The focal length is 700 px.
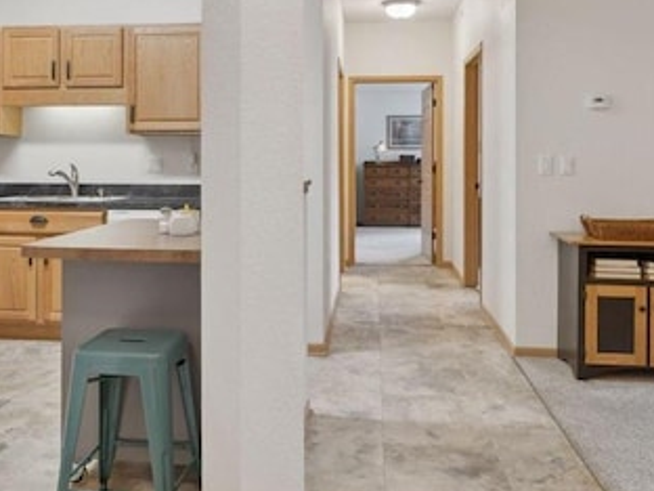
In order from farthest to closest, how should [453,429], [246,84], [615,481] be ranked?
[453,429]
[615,481]
[246,84]

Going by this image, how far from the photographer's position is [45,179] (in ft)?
16.3

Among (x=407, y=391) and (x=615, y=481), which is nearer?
(x=615, y=481)

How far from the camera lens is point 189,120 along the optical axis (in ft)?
14.9

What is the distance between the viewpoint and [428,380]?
3.79m

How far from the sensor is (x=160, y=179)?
16.3 feet

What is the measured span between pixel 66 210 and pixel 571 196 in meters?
3.08

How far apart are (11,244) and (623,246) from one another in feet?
11.9

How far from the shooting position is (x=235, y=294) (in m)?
1.79

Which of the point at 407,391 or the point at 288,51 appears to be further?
the point at 407,391

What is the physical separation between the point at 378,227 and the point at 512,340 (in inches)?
285

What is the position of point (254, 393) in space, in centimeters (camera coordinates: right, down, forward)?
(-19, 37, 184)

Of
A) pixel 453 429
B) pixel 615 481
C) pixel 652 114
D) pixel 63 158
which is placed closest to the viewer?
pixel 615 481

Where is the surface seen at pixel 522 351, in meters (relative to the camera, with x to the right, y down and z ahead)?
(1.13, 0.60, 4.22)

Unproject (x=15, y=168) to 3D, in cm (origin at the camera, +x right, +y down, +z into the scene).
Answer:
(-227, -56, 499)

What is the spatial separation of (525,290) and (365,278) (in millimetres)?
2836

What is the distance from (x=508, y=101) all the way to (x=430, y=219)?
362 cm

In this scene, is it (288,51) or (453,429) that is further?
(453,429)

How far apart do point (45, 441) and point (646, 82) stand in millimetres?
3620

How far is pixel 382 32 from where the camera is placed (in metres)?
7.20

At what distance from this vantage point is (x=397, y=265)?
25.1 feet

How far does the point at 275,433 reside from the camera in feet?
6.24

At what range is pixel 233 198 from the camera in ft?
5.77
